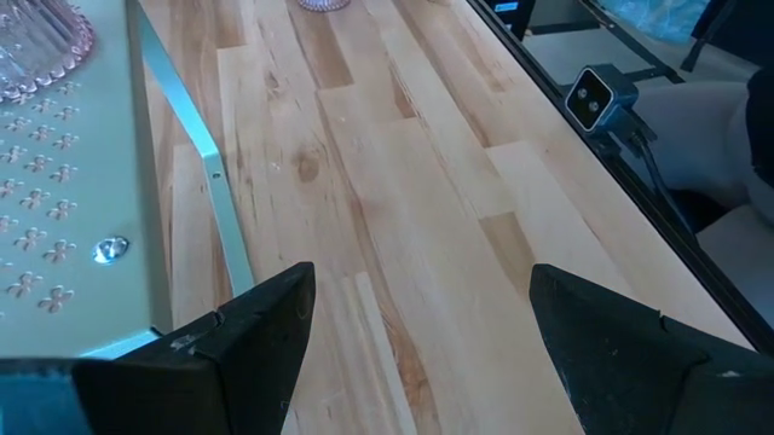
**What vertical offset, in the gripper frame, lies between the green perforated board at 73,218 and the gripper's approach axis in centimeters?**
up by 1.6 cm

**How far is the green perforated board at 73,218 in front of your fingers, counting only the gripper's forward direction in centimeters?**
1.4 cm

**Is the green perforated board at 73,218 left or right of the gripper, and by how much in centimeters?**
left by 10.6 cm

